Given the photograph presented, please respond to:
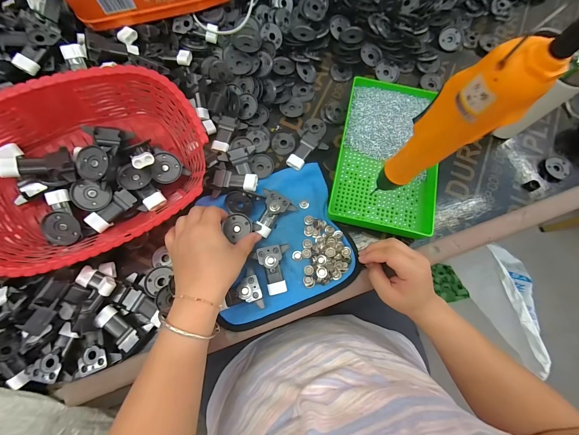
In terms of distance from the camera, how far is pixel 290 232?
0.387 metres

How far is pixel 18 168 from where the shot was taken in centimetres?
28.9

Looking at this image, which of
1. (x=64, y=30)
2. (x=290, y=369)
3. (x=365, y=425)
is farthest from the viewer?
(x=64, y=30)

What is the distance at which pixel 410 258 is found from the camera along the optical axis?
0.309m

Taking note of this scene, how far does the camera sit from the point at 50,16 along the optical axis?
357 mm

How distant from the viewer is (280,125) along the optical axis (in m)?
0.436

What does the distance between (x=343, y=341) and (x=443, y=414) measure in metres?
0.130

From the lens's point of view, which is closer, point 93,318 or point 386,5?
point 93,318

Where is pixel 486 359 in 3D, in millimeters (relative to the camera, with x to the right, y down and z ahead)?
(237, 171, 311)

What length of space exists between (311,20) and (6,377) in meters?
0.679

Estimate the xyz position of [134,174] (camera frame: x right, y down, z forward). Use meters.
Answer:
(-0.206, -0.057, 0.343)

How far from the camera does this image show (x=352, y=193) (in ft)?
1.296

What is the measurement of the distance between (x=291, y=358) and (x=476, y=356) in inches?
8.92

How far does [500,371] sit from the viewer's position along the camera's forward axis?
0.304 meters

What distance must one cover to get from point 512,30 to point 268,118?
52.5 centimetres

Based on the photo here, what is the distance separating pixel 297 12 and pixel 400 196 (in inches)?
14.83

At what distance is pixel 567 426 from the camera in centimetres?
27.7

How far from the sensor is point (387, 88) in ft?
1.404

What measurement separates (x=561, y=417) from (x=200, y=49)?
0.667 meters

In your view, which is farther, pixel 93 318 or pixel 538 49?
pixel 93 318

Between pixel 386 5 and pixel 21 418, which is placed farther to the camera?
pixel 386 5

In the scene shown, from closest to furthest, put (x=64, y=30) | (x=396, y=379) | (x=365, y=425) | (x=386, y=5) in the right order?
(x=365, y=425)
(x=396, y=379)
(x=64, y=30)
(x=386, y=5)

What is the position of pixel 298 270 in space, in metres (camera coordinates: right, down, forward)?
(0.012, 0.076, 0.369)
